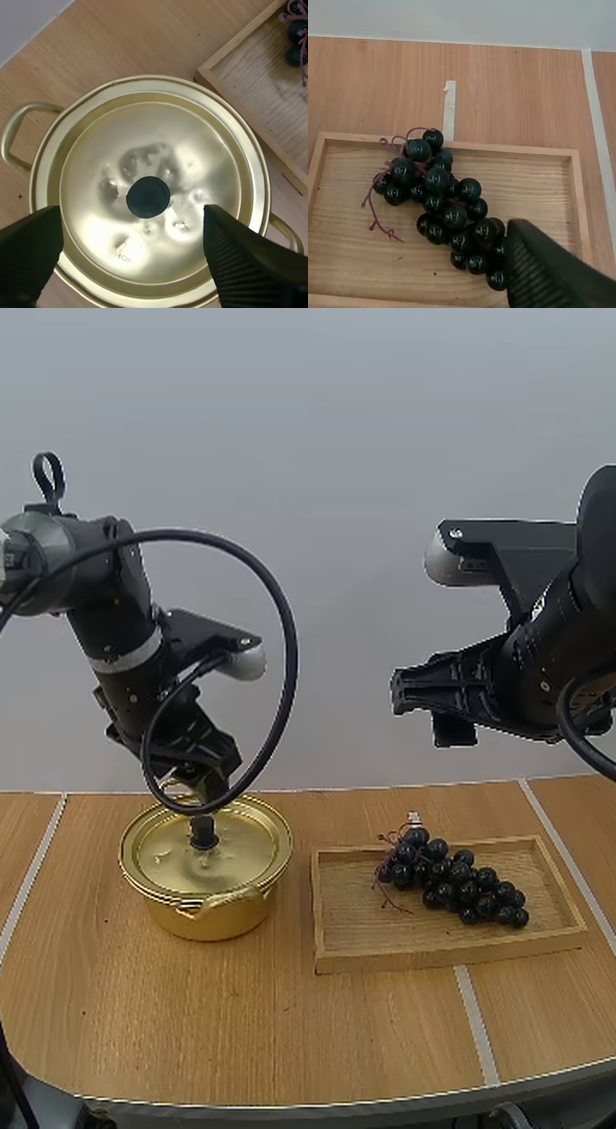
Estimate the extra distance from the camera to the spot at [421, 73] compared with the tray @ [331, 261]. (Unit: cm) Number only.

10.8

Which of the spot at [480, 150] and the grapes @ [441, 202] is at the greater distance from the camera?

spot at [480, 150]

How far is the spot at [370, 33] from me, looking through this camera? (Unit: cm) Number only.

47.5

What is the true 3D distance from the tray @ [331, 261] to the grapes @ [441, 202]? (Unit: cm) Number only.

11.3

